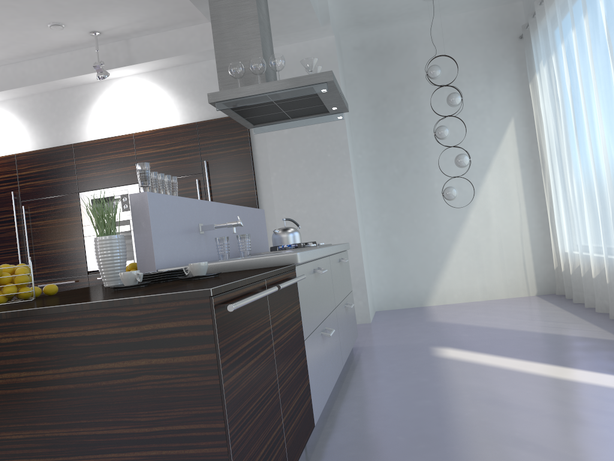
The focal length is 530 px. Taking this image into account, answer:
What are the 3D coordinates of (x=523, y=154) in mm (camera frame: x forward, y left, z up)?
(6347, -2587, 905)

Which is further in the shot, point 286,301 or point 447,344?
point 447,344

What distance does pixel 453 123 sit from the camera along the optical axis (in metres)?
6.50

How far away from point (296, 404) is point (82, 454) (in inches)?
35.8

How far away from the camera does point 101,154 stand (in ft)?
20.9

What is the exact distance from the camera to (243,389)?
159 cm

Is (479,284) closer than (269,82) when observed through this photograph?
No

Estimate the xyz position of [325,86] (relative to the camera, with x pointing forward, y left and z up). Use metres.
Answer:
(3.66, -0.13, 0.99)

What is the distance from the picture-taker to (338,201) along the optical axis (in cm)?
589

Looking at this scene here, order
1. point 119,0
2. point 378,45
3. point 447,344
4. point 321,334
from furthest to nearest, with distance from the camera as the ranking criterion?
point 378,45
point 119,0
point 447,344
point 321,334

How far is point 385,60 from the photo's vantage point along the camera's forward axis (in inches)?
262

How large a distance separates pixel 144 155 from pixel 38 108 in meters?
1.60

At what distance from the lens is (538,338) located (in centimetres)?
409

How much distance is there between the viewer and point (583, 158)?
4703mm

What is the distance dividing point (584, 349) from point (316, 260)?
6.58 feet

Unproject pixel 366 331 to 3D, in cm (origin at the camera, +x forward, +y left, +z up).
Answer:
(533, -59, -101)

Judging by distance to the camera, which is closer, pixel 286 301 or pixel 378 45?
pixel 286 301

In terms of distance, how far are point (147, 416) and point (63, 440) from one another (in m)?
0.27

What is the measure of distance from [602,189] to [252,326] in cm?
375

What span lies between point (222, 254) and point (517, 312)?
3.76 metres

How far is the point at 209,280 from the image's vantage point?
1.92 metres

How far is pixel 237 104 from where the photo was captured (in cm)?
378

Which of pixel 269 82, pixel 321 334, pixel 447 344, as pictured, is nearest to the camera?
pixel 321 334
